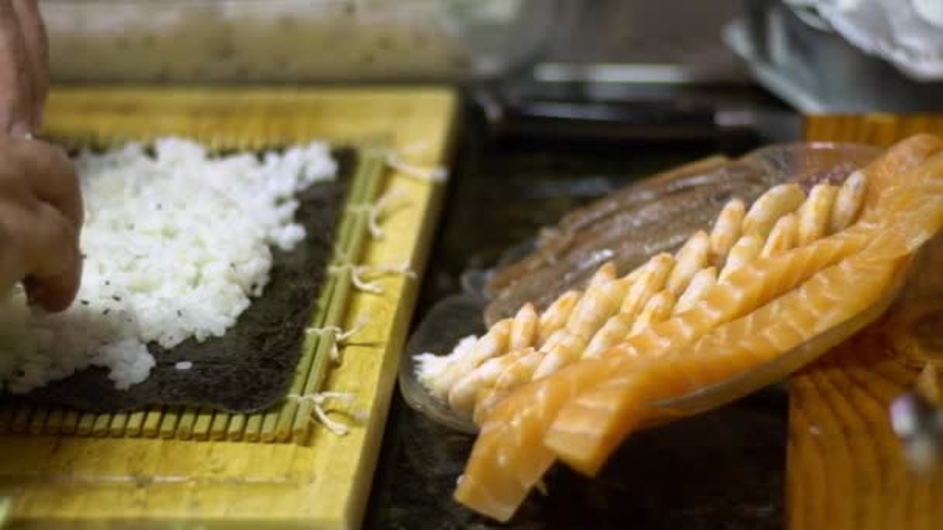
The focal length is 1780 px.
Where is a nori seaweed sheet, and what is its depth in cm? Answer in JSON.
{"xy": [244, 346], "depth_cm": 74.9}
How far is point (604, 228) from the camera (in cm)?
80.7
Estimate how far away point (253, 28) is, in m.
0.98
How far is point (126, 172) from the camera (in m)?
0.87
